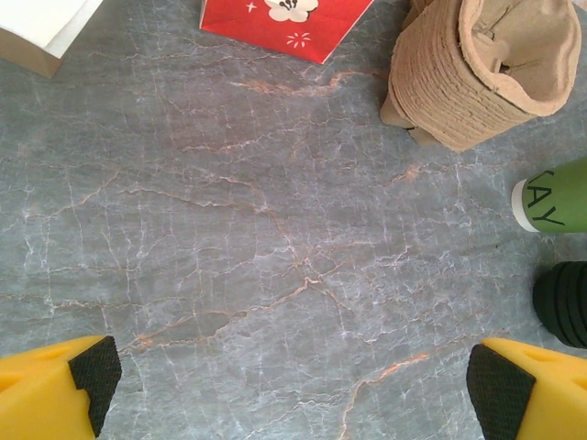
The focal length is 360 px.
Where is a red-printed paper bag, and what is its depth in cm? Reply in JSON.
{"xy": [306, 29], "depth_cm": 27.5}
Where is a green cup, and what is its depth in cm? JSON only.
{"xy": [548, 201], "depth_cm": 35.8}
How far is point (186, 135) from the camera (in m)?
0.27
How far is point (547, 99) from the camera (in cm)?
25.7
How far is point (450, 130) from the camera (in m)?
0.29
